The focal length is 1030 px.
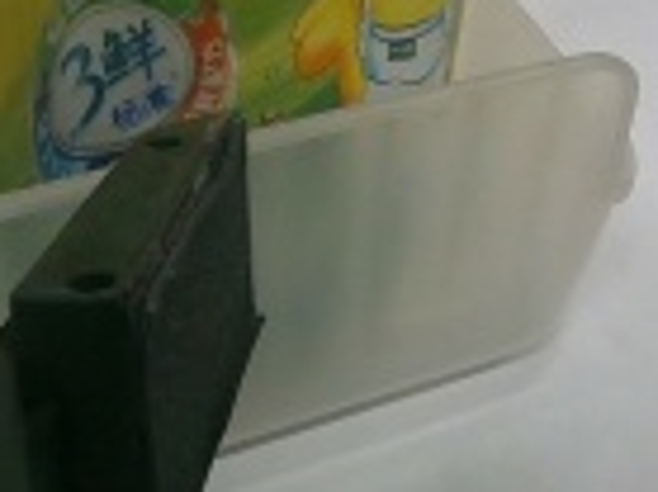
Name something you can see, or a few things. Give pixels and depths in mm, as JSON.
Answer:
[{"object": "tub", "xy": [414, 253], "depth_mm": 182}]

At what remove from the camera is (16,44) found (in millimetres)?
136

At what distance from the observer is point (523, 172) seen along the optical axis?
0.570 feet

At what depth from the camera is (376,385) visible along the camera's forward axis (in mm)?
213

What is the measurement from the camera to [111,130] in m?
0.170

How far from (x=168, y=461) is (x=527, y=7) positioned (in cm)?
27.3

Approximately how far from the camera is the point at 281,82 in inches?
7.24

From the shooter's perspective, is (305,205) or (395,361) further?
(395,361)

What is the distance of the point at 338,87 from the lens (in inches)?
7.70

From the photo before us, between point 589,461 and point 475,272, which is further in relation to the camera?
point 589,461

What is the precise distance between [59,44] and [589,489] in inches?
5.34

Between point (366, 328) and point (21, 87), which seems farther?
point (366, 328)

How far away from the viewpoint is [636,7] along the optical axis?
1.070ft

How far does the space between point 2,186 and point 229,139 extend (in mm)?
60

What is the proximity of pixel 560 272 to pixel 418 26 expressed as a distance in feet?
0.189

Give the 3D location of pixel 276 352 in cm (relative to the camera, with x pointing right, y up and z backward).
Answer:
(-0.9, -1.9, -19.1)

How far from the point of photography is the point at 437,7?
0.207 m

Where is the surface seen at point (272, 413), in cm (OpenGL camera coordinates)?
(-1.0, -3.2, -20.7)
